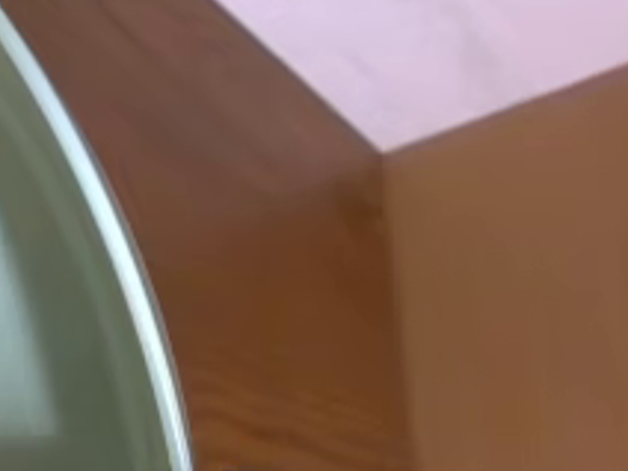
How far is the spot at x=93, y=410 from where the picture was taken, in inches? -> 4.7 inches
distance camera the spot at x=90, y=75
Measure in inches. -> 20.9 inches
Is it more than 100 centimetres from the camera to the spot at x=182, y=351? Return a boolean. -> False
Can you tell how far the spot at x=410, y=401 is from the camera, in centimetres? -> 78.2 centimetres
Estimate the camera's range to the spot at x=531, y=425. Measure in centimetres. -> 73.0 centimetres
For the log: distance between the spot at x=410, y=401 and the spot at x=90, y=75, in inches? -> 15.3 inches
